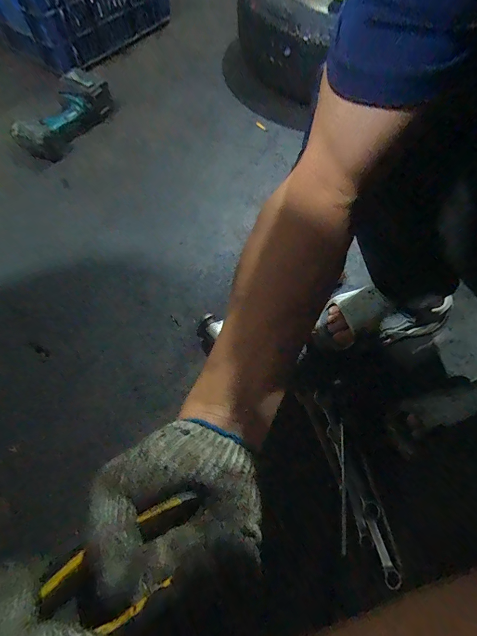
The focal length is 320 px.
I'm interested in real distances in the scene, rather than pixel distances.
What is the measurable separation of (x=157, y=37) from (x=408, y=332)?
4.594 feet

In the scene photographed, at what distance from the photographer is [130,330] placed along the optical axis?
0.644m

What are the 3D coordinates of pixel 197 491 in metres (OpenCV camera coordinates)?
(-0.027, 0.112, 0.205)

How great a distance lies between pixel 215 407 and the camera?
24.0cm

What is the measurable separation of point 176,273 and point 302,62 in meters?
0.698

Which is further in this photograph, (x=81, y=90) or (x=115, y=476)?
(x=81, y=90)

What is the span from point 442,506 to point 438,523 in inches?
0.96

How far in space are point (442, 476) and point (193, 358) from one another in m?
0.451

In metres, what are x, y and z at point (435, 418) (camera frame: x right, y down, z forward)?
(0.331, 0.169, 0.534)

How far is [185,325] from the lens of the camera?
0.647 meters

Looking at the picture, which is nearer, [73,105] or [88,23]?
[73,105]

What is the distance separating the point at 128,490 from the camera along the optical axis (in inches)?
7.46

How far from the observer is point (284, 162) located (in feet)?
2.960

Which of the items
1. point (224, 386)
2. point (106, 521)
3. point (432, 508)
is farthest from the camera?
point (432, 508)

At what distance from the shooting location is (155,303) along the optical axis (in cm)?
67.2

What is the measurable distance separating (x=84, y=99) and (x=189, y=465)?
3.520 ft

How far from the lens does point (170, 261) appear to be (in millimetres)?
728

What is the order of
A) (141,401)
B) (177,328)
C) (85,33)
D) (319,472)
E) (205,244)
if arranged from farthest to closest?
(85,33) → (205,244) → (177,328) → (141,401) → (319,472)

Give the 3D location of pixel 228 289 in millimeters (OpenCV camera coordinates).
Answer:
(-22, -60, 689)

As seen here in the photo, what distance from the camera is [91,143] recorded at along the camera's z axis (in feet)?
3.043

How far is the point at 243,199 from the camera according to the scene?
82.1 centimetres

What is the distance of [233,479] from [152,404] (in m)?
0.408

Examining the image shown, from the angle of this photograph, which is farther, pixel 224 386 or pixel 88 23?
pixel 88 23
